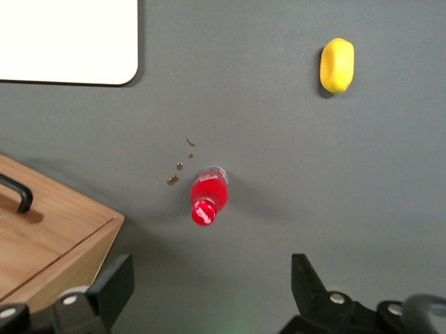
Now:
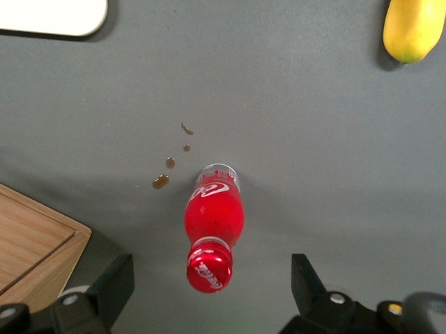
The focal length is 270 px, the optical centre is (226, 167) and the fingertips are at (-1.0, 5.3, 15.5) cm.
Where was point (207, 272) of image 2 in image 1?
[202, 213]
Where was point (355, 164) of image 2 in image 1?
[312, 164]
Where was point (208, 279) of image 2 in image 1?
[203, 217]
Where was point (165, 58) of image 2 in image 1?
[175, 95]
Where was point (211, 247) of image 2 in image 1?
[204, 201]
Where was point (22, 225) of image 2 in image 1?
[80, 209]
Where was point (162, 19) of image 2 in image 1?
[173, 71]
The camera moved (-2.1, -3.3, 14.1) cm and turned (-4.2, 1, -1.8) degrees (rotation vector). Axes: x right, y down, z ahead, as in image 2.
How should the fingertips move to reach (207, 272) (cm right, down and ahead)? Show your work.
Same point in image 1: (202, 213)
Lens distortion: small
Without the rotation = (202, 213) rotated by (4.2, -1, 1.8) degrees = (196, 192)
Disparity in y = 192 - 272 = -80 px
Pixels from centre = 192 - 167 = 25 px
Depth = (focal length * move down - pixels from centre * move ahead) / disparity = (270 * (-3.3) - 25 * 14.1) / (-80) = (-891 - 352.5) / (-80) = -1243.5 / (-80) = 15.5 cm
Right of the camera = (x - centre x) * depth / focal length = (207 - 226) * 15.5 / 270 = -1.1 cm
Down from the camera = (y - centre y) * depth / focal length = (272 - 167) * 15.5 / 270 = 6.0 cm
Offset = (right, down, depth) - fingertips = (-1.1, 6.0, 15.5) - (-1.0, 5.3, 15.5) = (-0.1, 0.7, 0.0) cm
Between the fingers? yes
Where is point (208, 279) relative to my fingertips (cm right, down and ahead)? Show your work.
Same point in image 1: (203, 217)
Lens distortion: small
Without the rotation = (203, 217) rotated by (4.2, -1, 1.8) degrees = (197, 196)
Disparity in y = 196 - 279 = -83 px
Pixels from centre = 196 - 167 = 29 px
Depth = (focal length * move down - pixels from centre * move ahead) / disparity = (270 * (-3.3) - 29 * 14.1) / (-83) = (-891 - 408.9) / (-83) = -1299.9 / (-83) = 15.7 cm
Right of the camera = (x - centre x) * depth / focal length = (208 - 226) * 15.7 / 270 = -1.0 cm
Down from the camera = (y - centre y) * depth / focal length = (279 - 167) * 15.7 / 270 = 6.5 cm
Offset = (right, down, depth) - fingertips = (-1.0, 6.5, 15.7) - (-1.0, 5.3, 15.5) = (0.0, 1.2, 0.2) cm
Between the fingers? maybe
